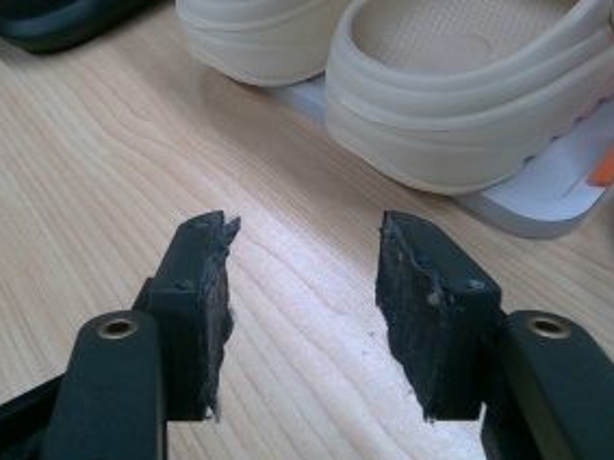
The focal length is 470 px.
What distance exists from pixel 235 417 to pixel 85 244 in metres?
0.11

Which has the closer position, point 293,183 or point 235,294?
point 235,294

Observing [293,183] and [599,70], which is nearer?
[599,70]

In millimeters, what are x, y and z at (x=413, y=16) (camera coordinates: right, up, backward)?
(45, 91, -204)

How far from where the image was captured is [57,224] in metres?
0.22

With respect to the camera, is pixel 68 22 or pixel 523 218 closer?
pixel 523 218

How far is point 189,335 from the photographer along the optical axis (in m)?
0.07

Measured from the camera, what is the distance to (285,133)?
241 millimetres

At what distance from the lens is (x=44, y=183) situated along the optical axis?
0.24m

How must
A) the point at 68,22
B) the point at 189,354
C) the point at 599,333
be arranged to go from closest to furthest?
1. the point at 189,354
2. the point at 599,333
3. the point at 68,22

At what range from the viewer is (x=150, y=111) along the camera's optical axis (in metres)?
0.26

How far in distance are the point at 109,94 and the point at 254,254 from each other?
15.1 centimetres

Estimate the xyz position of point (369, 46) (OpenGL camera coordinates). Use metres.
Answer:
(0.025, 0.074, -0.192)

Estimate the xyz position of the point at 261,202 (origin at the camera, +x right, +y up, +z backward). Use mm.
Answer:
(-21, 13, -217)

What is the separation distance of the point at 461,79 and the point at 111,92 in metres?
0.21

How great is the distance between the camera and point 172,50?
0.29 metres

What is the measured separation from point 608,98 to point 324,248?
137 mm

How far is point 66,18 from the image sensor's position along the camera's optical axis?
0.29 m

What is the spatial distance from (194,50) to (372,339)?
166mm

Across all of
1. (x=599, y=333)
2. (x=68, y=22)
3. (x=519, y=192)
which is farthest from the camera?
(x=68, y=22)

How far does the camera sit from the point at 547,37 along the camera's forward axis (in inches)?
6.28

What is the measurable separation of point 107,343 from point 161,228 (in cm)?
15.5

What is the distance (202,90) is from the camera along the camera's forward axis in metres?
0.27
